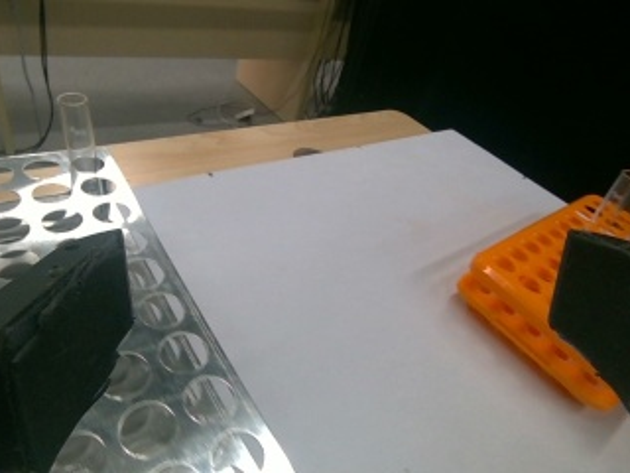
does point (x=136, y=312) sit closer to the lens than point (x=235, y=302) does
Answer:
yes
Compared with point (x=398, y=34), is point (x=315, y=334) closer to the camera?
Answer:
yes
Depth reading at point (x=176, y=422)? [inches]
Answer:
~5.8 in
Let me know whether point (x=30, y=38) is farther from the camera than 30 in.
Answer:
yes
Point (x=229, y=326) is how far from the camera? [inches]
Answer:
~10.7 in
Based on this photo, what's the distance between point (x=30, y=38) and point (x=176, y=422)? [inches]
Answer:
~58.5 in
